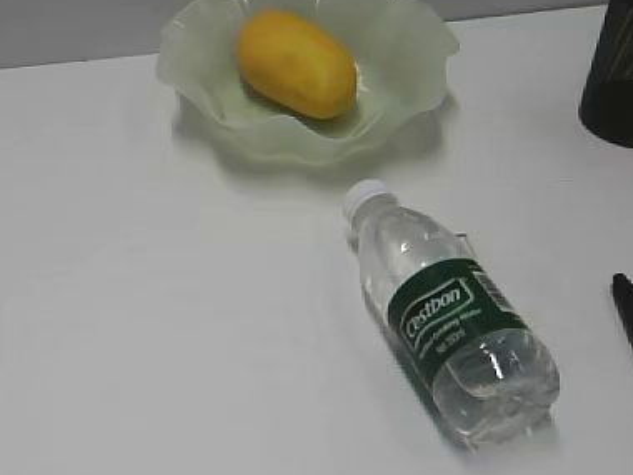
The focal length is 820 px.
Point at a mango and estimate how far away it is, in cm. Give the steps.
Location: (295, 64)
Edge pixels: (240, 33), (355, 94)
Size in pixels = sqrt((355 - 240)**2 + (94 - 33)**2) = 130 px
Actual size ~ 9.6 cm
Depth = focal length * actual size / size in pixels = 820 * 9.6 / 130 = 60.6 cm
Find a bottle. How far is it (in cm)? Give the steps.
Location: (492, 377)
Edge pixels: (397, 334), (489, 277)
Size in pixels = sqrt((489 - 397)**2 + (334 - 277)**2) = 108 px
Actual size ~ 5.4 cm
Depth = focal length * actual size / size in pixels = 820 * 5.4 / 108 = 41.0 cm
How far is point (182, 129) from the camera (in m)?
0.611
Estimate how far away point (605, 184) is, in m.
0.549
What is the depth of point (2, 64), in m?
0.670
